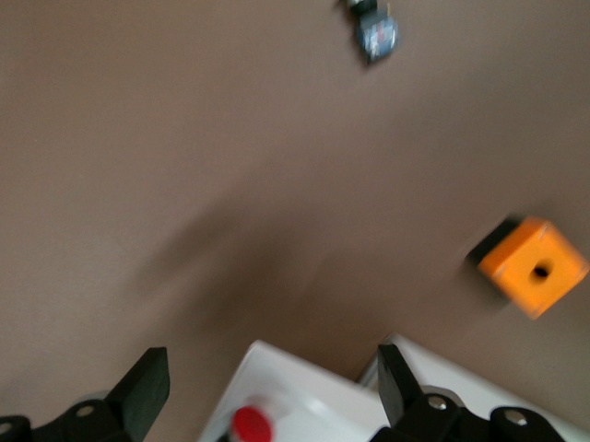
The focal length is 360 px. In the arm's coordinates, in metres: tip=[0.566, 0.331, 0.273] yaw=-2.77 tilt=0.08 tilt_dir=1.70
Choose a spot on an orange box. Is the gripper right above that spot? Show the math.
Orange box: pixel (525, 257)
Spot straight below the gripper: (290, 227)
Gap right in the picture ≈ 0.256 m
Gap up in the picture ≈ -0.024 m
Picture right, in the arm's axes = (cos(yaw), sin(yaw)) = (cos(-2.77), sin(-2.77)) = (-0.932, -0.363)
Picture up, in the arm's axes = (-sin(yaw), cos(yaw)) = (0.363, -0.932)
Move = gap right × picture right + gap up × picture up = 0.256 × (-0.932, -0.363) + (-0.024) × (0.363, -0.932) = (-0.247, -0.071) m
Target = tip + move = (0.566, 0.331) + (-0.247, -0.071) = (0.319, 0.260) m
Length of the move = √((-0.247)² + (-0.071)²) = 0.257 m
Lined up (within 0.02 m)? 0.257 ≥ 0.02, so no
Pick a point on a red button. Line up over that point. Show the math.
Red button: pixel (251, 425)
Spot straight below the gripper: (290, 227)
Gap right in the picture ≈ -0.032 m
Gap up in the picture ≈ -0.142 m
Picture right, in the arm's axes = (cos(yaw), sin(yaw)) = (cos(-2.77), sin(-2.77)) = (-0.932, -0.363)
Picture up, in the arm's axes = (-sin(yaw), cos(yaw)) = (0.363, -0.932)
Move = gap right × picture right + gap up × picture up = -0.032 × (-0.932, -0.363) + (-0.142) × (0.363, -0.932) = (-0.022, 0.144) m
Target = tip + move = (0.566, 0.331) + (-0.022, 0.144) = (0.544, 0.475) m
Length of the move = √((-0.022)² + 0.144²) = 0.146 m
Lined up already (within 0.02 m)? 0.146 ≥ 0.02, so no
